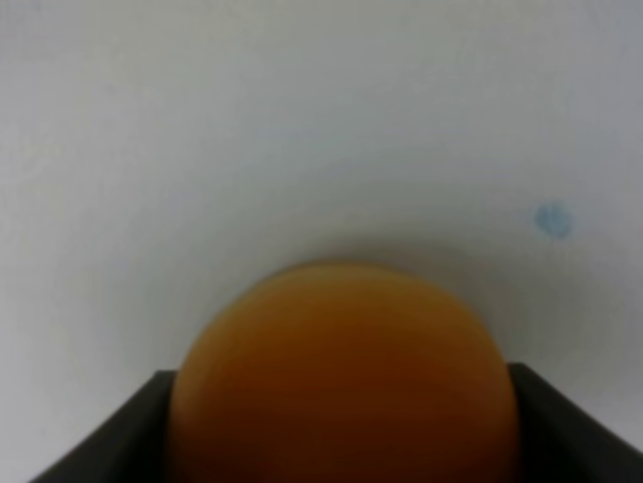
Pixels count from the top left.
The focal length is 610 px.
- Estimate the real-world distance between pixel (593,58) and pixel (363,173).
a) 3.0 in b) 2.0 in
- b
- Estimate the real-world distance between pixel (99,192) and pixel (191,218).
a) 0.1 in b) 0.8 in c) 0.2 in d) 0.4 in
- b
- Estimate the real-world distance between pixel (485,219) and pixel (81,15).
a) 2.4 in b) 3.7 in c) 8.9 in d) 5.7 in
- b
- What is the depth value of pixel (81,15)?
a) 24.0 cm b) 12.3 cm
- b
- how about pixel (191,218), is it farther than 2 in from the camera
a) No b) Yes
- b
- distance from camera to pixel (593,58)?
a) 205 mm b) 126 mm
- b
